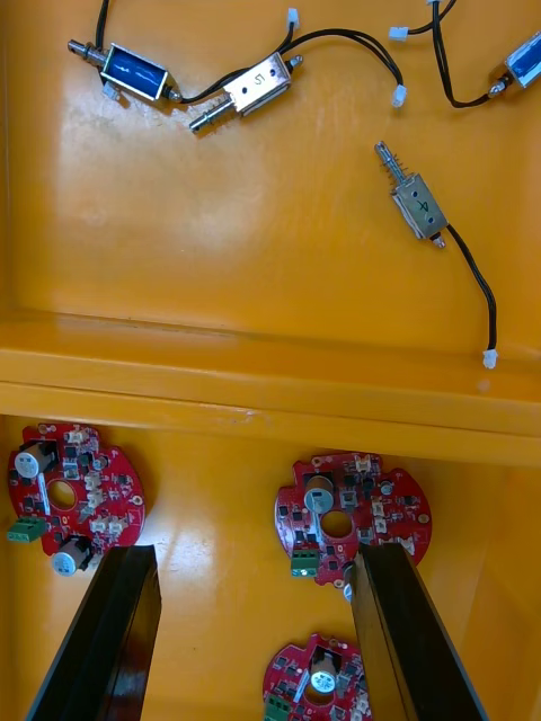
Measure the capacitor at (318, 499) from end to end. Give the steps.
Physical size ≈ 2.1 cm
Opposite edges: (318, 475), (318, 514)
Size in the image = 514 - 475 = 39 px
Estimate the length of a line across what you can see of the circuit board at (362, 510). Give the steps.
Physical size ≈ 8.9 cm
Opposite edges: (280, 537), (421, 491)
Size in the image = √((421 - 280)² + (537 - 491)²) = 148 px
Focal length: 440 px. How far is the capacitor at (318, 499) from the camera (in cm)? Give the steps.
Distance = focal length · physical size / size in the image = 440 · 2.1 / 39 = 23.7 cm
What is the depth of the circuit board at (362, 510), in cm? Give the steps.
Distance = focal length · physical size / size in the image = 440 · 8.9 / 148 = 26.5 cm
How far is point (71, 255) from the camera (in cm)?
24.2
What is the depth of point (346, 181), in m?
0.23
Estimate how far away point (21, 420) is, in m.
0.26
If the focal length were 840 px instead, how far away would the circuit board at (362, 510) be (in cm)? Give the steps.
Distance = focal length · physical size / size in the image = 840 · 8.9 / 148 = 50.5 cm
